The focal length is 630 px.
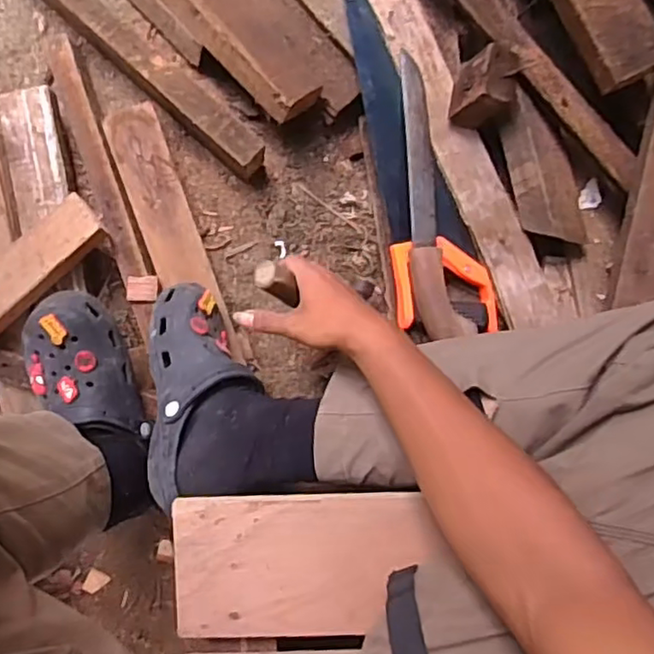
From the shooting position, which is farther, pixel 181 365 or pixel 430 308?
pixel 430 308

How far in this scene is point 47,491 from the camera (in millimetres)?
453

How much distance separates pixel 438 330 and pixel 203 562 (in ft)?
1.220

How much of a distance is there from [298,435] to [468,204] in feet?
1.222

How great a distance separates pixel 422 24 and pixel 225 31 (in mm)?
238

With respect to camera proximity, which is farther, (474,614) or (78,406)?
(78,406)

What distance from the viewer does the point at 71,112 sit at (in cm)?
72.9

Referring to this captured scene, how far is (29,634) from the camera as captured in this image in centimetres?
33.3

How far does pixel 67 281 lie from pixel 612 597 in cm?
61.2

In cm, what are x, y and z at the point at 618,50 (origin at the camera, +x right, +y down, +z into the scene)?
(29.3, -28.0, 67.8)

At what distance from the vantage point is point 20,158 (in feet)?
2.306

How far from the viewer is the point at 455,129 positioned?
0.770m

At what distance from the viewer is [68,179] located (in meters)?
0.749

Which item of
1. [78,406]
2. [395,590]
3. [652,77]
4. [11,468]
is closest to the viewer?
[11,468]

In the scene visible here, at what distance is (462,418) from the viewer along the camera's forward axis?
44.7 cm

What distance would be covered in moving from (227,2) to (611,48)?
0.421 m

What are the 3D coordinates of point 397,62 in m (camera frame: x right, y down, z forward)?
(0.082, -0.314, 0.770)

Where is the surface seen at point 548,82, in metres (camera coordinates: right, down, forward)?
(0.241, -0.269, 0.728)

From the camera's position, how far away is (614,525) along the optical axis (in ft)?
1.442

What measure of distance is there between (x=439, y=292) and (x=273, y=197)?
0.240 metres

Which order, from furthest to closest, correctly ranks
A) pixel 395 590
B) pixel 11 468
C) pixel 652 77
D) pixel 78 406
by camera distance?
1. pixel 652 77
2. pixel 78 406
3. pixel 395 590
4. pixel 11 468

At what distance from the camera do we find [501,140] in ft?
2.538
